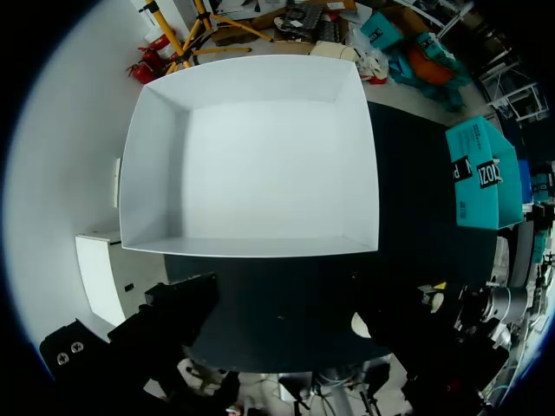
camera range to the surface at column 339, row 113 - 0.317 m
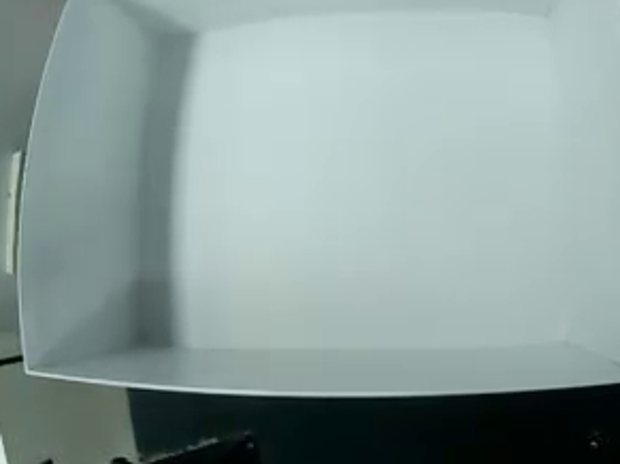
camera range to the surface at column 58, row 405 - 0.768 m
